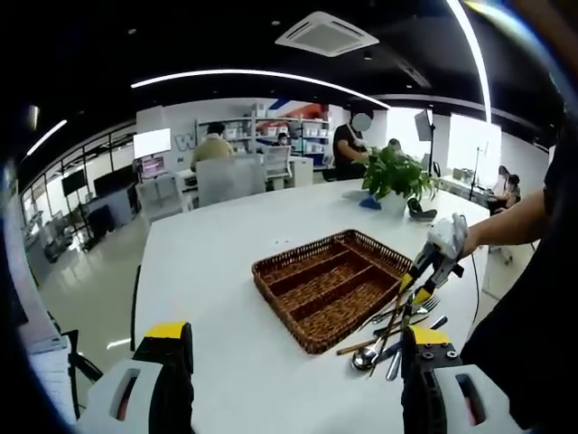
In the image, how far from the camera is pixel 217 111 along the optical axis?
3446 mm

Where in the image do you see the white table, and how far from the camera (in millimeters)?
(218, 271), 489 millimeters

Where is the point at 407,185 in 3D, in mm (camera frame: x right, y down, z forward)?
(478, -211, 726)

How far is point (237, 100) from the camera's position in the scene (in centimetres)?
354.8

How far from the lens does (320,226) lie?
2.406ft

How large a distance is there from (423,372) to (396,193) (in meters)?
0.88

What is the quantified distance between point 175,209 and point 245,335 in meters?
1.69

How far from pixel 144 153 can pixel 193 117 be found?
2205 millimetres

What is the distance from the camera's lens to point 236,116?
12.157 ft

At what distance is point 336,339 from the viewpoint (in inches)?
11.66

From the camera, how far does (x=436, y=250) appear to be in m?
0.31

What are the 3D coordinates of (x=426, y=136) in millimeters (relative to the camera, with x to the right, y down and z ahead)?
(1460, -1120, 1613)

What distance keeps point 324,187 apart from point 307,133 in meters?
4.16

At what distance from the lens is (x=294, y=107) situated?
14.019 feet

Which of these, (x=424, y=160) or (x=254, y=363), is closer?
(x=254, y=363)

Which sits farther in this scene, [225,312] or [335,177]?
[335,177]

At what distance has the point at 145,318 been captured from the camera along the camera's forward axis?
1.005ft

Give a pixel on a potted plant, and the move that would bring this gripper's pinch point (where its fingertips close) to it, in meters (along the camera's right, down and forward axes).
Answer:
(398, 174), offset (0.434, -0.309, 0.594)

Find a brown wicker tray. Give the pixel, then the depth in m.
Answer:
(318, 281), 0.455 m

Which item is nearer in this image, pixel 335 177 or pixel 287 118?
pixel 335 177
